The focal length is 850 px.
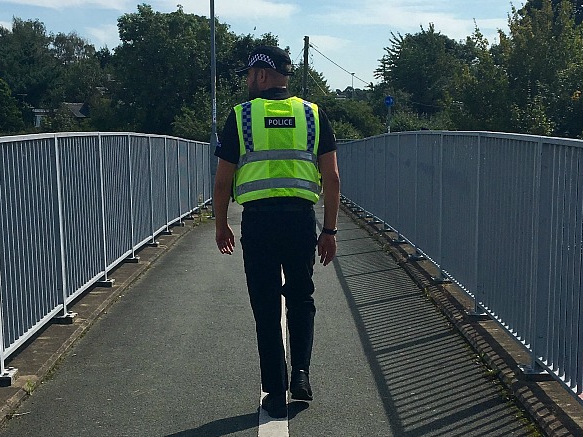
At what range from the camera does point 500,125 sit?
1016 inches

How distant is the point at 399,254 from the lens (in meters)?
11.6

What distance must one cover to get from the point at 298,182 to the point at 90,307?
3.63 m

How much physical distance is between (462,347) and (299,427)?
2.17 metres

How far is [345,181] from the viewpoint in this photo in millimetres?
23705

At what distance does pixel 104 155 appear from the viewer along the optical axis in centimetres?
910

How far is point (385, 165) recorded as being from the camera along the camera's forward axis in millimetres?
14150

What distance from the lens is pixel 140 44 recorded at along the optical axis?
62.5 m

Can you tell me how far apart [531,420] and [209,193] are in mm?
17653

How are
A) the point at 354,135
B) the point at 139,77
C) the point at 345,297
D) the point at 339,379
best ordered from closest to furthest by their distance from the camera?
the point at 339,379
the point at 345,297
the point at 354,135
the point at 139,77

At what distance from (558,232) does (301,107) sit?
170cm

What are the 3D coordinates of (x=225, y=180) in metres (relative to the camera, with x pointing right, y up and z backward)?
(-0.39, 0.22, -5.02)

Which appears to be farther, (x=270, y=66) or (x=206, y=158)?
(x=206, y=158)

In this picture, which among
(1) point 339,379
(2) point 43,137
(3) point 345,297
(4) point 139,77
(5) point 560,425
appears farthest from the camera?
(4) point 139,77

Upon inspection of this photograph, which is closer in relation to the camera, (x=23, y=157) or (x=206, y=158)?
(x=23, y=157)

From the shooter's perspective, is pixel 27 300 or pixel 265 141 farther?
pixel 27 300

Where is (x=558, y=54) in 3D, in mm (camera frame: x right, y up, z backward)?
(8196, 5036, -26367)

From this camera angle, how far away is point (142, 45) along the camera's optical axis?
62.3m

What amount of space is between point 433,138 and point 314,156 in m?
4.73

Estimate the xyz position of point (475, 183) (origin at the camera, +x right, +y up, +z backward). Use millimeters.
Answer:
(1564, 298, -7289)

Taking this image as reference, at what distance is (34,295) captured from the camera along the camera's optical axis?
251 inches

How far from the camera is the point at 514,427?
4.78 meters

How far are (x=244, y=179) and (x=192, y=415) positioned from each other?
4.65 feet
